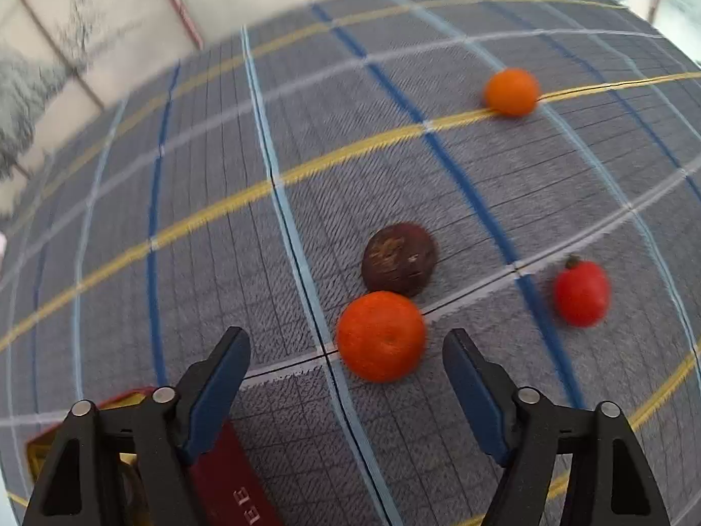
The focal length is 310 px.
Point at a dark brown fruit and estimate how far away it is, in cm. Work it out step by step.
Pixel: (398, 258)
Opposite edges: (363, 253), (436, 263)
Size in pixels = sqrt((436 - 363)**2 + (263 - 253)**2) = 74 px
True size ~ 3.3 cm
Depth = focal length * true size / size in pixels = 310 * 3.3 / 74 = 13.8 cm
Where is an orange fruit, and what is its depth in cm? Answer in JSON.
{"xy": [381, 336], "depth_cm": 11.3}
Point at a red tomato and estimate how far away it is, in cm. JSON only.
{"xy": [581, 292], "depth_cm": 10.4}
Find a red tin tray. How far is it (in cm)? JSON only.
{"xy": [238, 483], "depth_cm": 10.3}
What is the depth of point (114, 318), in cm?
17.5
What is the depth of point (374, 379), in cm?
11.8
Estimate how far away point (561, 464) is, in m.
0.092
